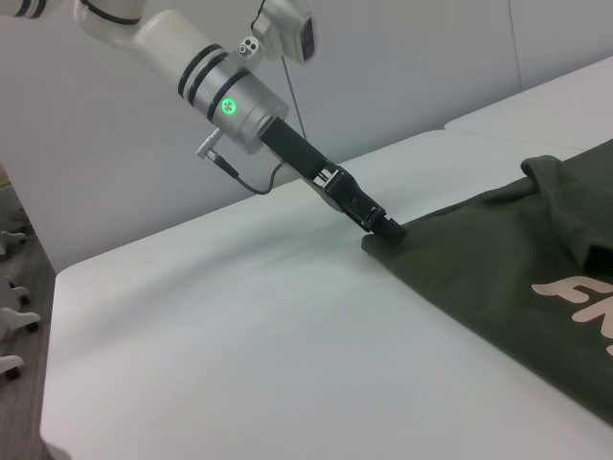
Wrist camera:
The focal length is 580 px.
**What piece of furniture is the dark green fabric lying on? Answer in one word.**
table

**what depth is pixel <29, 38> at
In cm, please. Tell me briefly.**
Roughly 72.3 cm from the viewpoint.

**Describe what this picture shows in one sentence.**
A white robot arm with a black gripper is at the corner of a dark green garment with pale lettering, which lies on a white table.

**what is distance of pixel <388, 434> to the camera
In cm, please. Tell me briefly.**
33.0 cm or so.

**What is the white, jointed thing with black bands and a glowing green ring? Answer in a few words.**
a robot arm

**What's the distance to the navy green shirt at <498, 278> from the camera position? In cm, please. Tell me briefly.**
43.0 cm.

